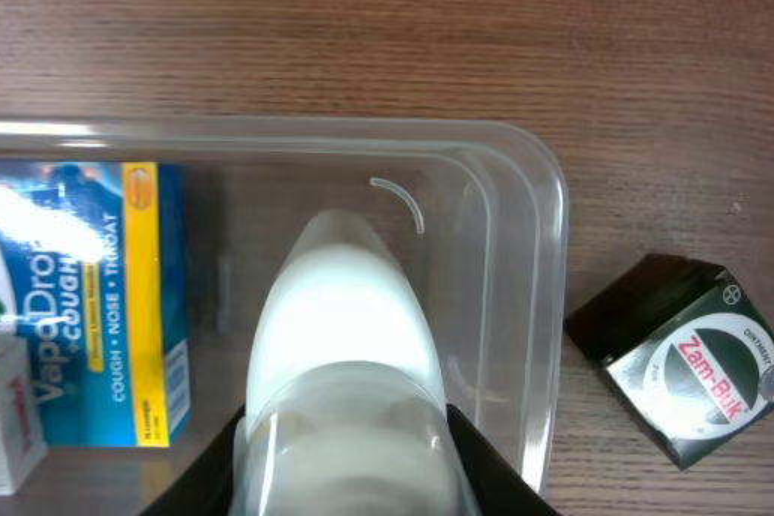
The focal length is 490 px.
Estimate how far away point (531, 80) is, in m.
0.204
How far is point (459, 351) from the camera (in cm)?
22.2
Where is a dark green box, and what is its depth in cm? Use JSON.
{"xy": [674, 333], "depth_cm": 19.2}
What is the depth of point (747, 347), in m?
0.194
